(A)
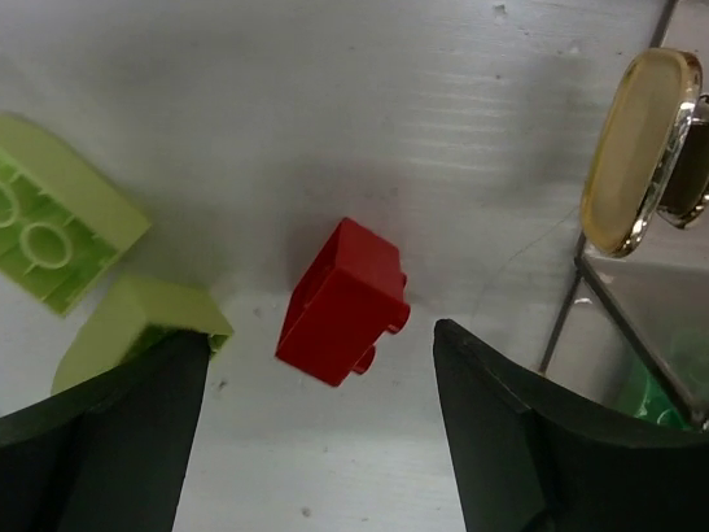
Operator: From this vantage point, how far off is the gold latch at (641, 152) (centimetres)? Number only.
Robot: 10
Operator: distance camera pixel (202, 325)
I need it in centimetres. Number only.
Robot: 14
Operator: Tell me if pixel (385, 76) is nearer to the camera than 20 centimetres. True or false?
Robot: True
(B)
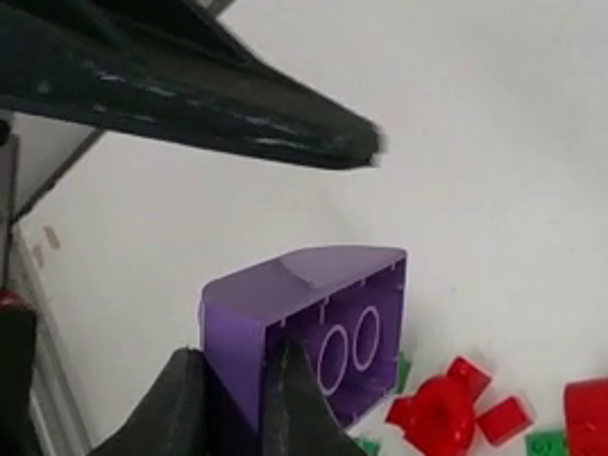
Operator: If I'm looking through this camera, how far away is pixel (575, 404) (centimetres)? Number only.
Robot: 40
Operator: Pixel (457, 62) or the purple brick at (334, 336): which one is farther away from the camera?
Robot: pixel (457, 62)
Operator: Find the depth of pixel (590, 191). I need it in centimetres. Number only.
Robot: 49
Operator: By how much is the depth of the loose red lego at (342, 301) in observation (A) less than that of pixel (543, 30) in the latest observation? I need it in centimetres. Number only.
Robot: 42
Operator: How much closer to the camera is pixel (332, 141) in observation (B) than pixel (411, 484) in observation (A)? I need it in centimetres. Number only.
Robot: 6
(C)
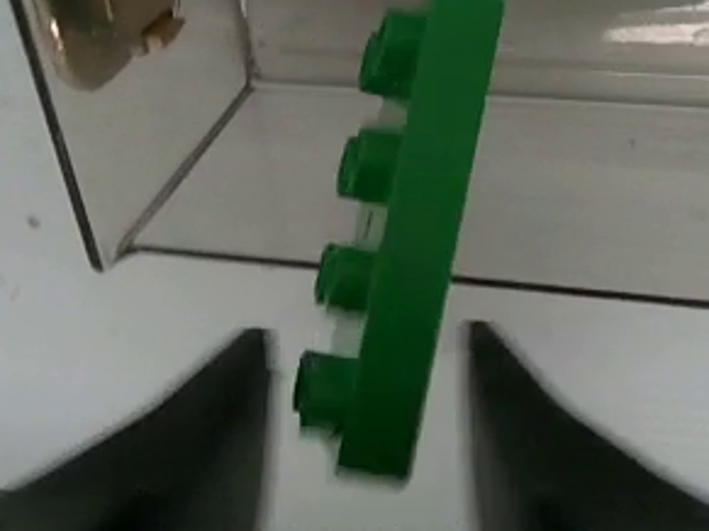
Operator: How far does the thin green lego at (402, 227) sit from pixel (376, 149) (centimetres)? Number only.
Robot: 1
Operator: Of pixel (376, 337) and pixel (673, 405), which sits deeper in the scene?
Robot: pixel (673, 405)
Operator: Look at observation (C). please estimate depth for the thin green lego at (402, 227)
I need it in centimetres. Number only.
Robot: 11
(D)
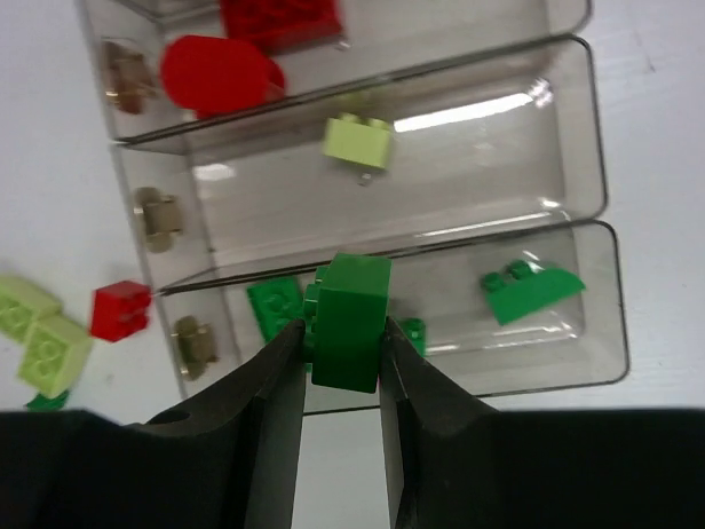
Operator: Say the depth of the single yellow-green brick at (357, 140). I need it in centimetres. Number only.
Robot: 23
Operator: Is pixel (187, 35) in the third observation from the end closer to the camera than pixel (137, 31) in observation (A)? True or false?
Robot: False
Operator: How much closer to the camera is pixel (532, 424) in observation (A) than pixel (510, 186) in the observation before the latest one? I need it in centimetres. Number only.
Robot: 13
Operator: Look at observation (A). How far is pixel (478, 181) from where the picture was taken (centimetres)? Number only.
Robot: 14
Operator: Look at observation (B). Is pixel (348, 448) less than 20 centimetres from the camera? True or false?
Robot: True
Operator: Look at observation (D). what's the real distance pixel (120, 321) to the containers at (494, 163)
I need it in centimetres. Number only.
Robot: 25
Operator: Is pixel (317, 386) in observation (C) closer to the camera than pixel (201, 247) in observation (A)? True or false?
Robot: True
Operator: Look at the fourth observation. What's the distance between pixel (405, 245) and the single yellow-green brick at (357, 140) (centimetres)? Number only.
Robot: 7
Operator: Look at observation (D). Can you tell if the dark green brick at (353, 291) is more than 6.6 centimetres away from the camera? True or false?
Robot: True
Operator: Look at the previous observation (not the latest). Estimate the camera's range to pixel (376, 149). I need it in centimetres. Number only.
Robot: 11
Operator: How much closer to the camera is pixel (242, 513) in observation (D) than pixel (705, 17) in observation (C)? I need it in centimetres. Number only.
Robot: 11
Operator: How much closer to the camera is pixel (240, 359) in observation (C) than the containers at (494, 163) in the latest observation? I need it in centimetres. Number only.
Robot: 13
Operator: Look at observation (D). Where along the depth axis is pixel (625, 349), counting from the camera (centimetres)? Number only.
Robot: 20
